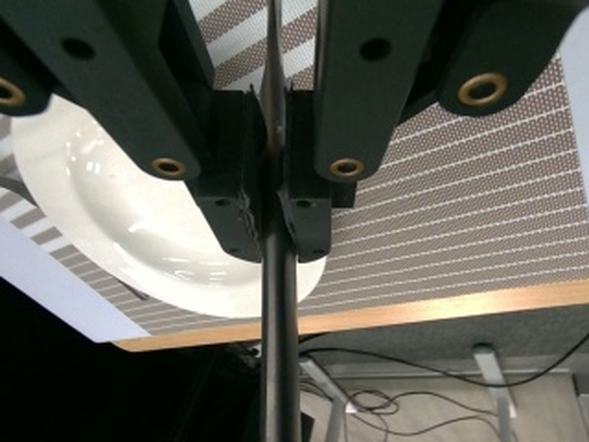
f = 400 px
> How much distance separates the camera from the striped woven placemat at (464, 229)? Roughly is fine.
25 centimetres
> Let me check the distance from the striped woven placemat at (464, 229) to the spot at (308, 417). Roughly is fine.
203 centimetres
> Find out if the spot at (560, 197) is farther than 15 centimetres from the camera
yes
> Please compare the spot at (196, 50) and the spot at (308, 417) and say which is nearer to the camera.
the spot at (196, 50)
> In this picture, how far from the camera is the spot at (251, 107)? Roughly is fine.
9 centimetres
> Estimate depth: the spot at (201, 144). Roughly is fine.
8 centimetres
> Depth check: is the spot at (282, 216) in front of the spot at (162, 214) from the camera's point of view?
yes
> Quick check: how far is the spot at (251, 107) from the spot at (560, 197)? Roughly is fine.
20 centimetres
